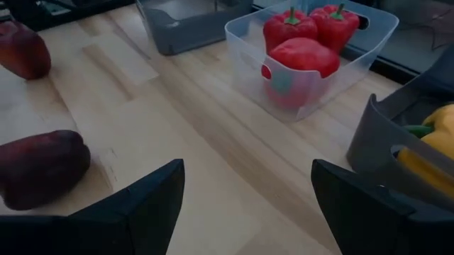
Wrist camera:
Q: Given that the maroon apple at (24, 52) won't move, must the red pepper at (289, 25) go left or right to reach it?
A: left
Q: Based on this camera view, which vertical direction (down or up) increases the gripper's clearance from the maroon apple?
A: down
